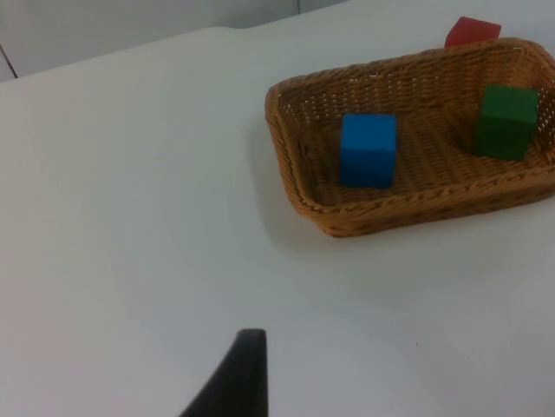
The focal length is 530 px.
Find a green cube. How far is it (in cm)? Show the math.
Location: (506, 128)
Opposite edges: (500, 158), (512, 87)
Apparent size = sqrt((512 - 500)^2 + (158 - 87)^2) = 72 px
Real size ≈ 6.8 cm
Distance from the camera = focal length * real size / apparent size = 530 * 6.8 / 72 = 50.1 cm
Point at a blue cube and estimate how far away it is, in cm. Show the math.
Location: (368, 138)
Opposite edges: (368, 115), (368, 187)
Apparent size = 187 - 115 = 72 px
Real size ≈ 6.8 cm
Distance from the camera = focal length * real size / apparent size = 530 * 6.8 / 72 = 50.1 cm
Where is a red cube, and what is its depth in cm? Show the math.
Location: (469, 30)
Opposite edges: (449, 33), (497, 24)
Apparent size = sqrt((497 - 449)^2 + (33 - 24)^2) = 49 px
Real size ≈ 5.6 cm
Distance from the camera = focal length * real size / apparent size = 530 * 5.6 / 49 = 60.6 cm
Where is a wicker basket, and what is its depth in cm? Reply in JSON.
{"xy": [432, 89], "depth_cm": 57.3}
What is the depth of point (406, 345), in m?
0.422
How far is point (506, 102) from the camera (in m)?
0.503
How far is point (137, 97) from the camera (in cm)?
65.3
